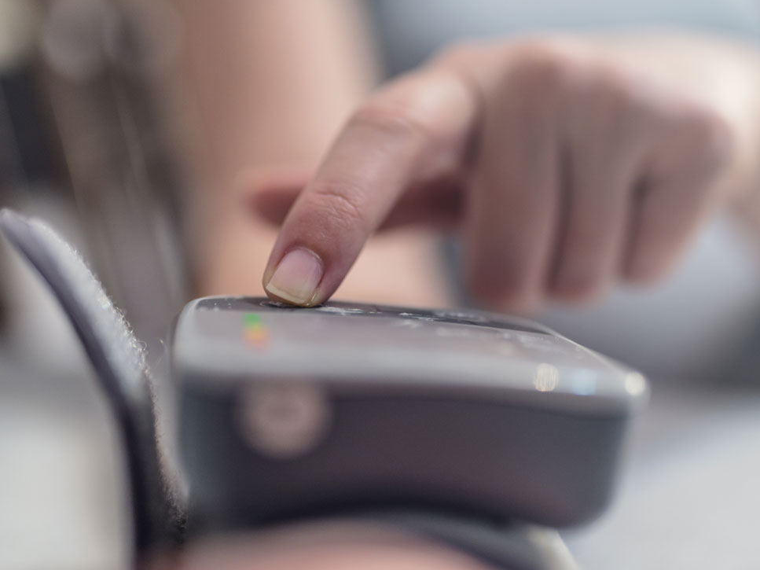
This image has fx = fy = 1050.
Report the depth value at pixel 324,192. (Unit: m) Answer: 0.212
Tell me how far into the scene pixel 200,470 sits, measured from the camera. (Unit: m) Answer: 0.142
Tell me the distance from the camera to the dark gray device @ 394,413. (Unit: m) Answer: 0.147
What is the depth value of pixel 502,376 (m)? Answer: 0.150
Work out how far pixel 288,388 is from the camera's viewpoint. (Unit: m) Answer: 0.141
